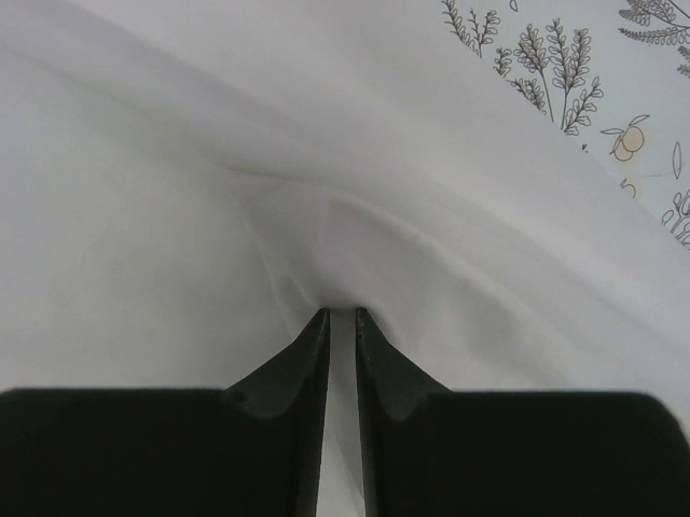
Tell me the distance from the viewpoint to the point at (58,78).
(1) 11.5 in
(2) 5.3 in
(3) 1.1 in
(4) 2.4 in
2
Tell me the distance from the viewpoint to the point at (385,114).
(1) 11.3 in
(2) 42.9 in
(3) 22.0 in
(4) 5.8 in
4
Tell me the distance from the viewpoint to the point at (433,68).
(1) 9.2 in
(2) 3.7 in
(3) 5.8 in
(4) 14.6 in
3
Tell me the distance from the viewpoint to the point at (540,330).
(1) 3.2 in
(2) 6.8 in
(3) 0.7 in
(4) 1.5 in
2
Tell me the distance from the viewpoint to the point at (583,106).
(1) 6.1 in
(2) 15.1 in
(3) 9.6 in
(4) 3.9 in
1
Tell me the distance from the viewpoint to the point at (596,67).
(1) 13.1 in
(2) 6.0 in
2
